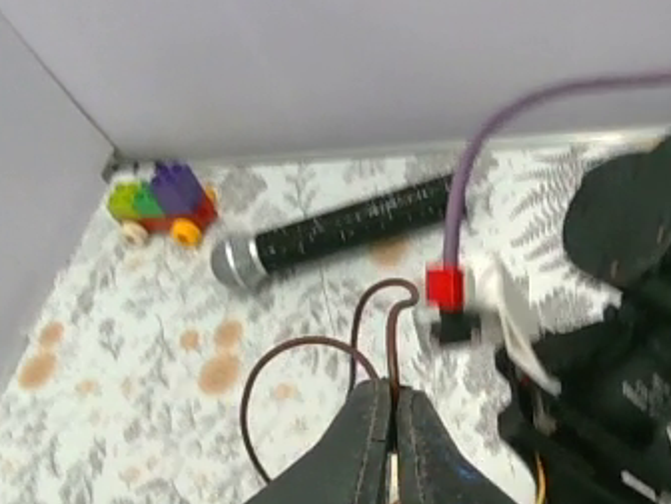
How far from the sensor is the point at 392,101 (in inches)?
30.22

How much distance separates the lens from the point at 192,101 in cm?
84.3

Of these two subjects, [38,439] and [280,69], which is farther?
[280,69]

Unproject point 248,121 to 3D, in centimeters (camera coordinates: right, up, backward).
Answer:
(-8.9, 13.6, -84.4)

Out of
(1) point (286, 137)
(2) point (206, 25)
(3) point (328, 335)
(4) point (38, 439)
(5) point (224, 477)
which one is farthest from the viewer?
(1) point (286, 137)

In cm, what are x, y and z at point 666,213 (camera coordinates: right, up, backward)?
(12.2, 1.5, -28.2)

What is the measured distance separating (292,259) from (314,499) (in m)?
0.604

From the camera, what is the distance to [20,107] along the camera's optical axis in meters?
0.826

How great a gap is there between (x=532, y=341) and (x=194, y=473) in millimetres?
354

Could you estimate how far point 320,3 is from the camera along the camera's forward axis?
70.1 centimetres

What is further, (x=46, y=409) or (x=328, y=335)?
(x=46, y=409)

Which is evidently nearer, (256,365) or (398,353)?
(398,353)

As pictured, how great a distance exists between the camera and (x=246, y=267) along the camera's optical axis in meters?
0.692

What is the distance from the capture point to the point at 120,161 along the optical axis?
0.945m

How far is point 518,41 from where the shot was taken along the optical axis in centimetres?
67.5

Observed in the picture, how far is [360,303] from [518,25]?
269 millimetres

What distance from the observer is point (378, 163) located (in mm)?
768

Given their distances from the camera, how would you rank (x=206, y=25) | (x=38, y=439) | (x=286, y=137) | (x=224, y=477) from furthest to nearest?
(x=286, y=137) > (x=206, y=25) > (x=38, y=439) > (x=224, y=477)

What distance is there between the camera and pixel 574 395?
0.353 m

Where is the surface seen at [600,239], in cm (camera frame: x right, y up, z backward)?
(10.5, 0.5, -30.6)

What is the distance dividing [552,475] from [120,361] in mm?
471

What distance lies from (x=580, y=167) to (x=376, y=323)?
224 mm

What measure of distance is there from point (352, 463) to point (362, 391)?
38mm
